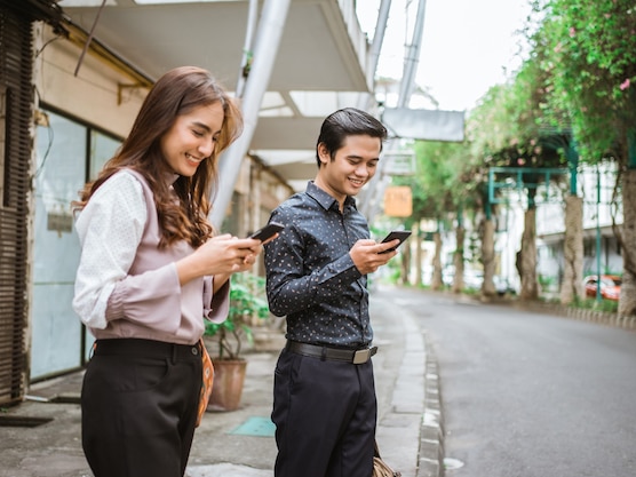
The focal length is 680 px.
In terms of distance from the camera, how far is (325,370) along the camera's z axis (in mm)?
2326

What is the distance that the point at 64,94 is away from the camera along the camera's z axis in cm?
711

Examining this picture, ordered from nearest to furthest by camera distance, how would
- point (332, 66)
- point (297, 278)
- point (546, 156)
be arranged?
point (297, 278)
point (332, 66)
point (546, 156)

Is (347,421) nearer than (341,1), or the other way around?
(347,421)

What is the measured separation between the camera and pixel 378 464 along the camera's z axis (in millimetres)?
2474

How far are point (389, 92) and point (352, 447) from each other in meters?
15.9

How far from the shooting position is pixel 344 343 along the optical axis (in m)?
2.37

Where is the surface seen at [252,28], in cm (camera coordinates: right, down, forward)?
(-57, -183, 592)

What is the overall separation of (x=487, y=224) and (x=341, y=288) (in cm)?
2967

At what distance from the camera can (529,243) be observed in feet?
84.3

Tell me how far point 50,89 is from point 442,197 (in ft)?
90.2

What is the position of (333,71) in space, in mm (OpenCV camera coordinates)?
(197, -2129, 8687)

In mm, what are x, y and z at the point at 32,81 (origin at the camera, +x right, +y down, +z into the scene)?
(-2525, -1387, 6044)

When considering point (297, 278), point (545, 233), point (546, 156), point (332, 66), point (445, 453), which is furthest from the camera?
point (545, 233)

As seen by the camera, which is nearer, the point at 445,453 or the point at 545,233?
the point at 445,453

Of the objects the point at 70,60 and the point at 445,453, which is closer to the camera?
the point at 445,453

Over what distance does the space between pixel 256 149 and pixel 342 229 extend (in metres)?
12.0

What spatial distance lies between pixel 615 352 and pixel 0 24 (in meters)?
9.74

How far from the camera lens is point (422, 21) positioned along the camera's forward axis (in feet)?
40.6

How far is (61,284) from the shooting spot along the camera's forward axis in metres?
7.51

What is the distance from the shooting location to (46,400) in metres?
6.13

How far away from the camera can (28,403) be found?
6.05 meters

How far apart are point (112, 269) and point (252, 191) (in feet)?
48.1
